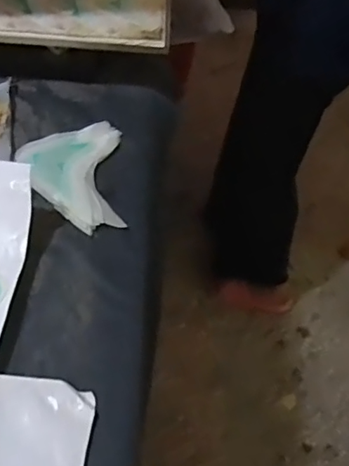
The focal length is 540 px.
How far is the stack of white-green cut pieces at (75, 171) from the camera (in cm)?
80.0
